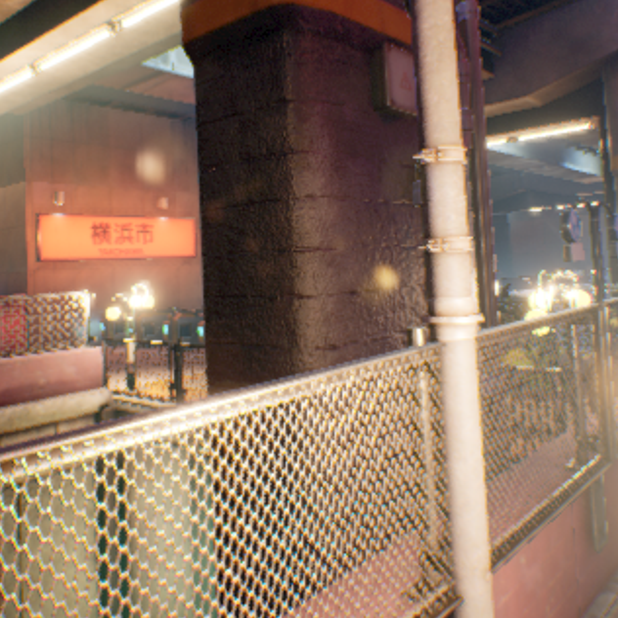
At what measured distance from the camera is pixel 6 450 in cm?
146

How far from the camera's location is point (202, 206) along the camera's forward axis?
225 inches

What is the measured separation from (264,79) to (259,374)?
2.50 metres

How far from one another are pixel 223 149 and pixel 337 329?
1889mm

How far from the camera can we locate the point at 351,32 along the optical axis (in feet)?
17.3

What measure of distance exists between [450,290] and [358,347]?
2.47m

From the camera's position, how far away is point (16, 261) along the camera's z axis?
829 inches

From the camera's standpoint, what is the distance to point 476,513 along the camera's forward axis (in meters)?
3.06

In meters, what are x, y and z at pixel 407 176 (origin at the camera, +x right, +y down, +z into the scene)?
(0.95, -1.32, 6.01)

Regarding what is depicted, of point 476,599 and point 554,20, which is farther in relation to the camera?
point 554,20

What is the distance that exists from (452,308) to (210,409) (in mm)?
1445

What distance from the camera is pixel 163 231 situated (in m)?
24.3

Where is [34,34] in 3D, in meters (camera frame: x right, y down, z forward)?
(-4.31, -4.32, 9.15)

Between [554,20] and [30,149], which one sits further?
[30,149]

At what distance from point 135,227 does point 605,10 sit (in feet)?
55.3

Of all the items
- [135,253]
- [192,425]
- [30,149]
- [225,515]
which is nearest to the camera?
[192,425]

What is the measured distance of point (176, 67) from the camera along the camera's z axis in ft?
50.9

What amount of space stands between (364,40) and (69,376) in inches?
407

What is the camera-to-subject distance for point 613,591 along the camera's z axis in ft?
17.1

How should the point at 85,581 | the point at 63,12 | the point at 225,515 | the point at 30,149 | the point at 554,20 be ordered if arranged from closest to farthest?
the point at 225,515 < the point at 63,12 < the point at 85,581 < the point at 554,20 < the point at 30,149

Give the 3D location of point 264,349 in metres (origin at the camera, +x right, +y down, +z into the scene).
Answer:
(-0.38, 0.30, 5.33)

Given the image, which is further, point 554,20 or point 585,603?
point 554,20

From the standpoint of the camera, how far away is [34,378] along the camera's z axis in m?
12.7
